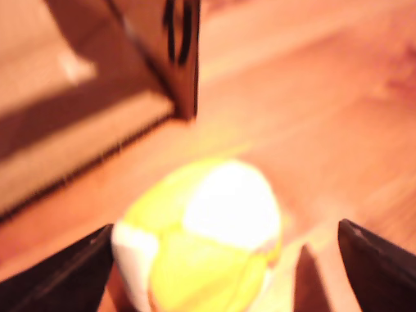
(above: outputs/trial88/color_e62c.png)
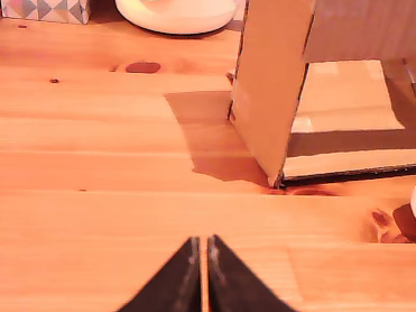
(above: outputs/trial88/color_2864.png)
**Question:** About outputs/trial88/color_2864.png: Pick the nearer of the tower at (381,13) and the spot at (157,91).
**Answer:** The tower at (381,13)

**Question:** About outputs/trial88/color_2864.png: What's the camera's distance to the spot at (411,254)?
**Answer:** 33.6 cm

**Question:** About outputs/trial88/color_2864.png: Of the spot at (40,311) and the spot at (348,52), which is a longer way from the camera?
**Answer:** The spot at (348,52)

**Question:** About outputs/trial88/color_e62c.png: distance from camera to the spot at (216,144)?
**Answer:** 17.1 cm

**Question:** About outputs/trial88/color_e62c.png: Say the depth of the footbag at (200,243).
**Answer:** 10.2 cm

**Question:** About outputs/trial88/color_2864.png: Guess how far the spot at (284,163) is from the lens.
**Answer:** 36.2 cm

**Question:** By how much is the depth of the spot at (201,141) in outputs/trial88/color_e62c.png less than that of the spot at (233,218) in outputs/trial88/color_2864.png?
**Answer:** 17.5 cm

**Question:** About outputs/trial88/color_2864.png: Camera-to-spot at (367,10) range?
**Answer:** 30.3 cm

